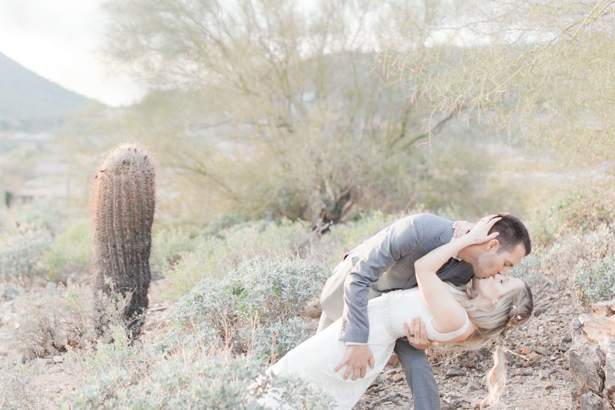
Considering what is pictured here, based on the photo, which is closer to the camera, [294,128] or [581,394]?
[581,394]

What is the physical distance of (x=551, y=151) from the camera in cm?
886

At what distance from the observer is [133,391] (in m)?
2.71

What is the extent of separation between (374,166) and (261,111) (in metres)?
2.21

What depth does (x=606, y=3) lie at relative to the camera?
5.38 meters

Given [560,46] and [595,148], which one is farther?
[595,148]

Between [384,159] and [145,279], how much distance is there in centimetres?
611

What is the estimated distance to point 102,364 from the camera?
12.6 feet

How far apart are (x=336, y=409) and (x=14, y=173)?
2904 centimetres

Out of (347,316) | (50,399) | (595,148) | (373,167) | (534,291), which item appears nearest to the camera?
(347,316)

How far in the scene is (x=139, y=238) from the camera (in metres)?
5.75

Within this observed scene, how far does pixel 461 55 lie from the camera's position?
277 inches

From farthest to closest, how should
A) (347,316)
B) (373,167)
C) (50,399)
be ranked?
(373,167) → (50,399) → (347,316)

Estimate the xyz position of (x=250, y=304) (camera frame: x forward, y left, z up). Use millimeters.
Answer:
(4569, 376, -651)

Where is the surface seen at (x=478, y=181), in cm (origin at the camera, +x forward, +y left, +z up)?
(1228, -288, 41)

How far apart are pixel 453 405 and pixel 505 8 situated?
3.63 meters

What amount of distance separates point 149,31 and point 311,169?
14.8ft

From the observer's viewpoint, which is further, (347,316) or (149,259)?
(149,259)

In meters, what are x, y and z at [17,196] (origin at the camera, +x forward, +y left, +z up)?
(21.97, 9.51, 0.26)

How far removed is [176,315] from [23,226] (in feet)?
20.5

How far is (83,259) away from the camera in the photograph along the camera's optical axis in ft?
25.5

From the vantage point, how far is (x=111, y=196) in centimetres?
561

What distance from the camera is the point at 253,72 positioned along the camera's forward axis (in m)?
11.7
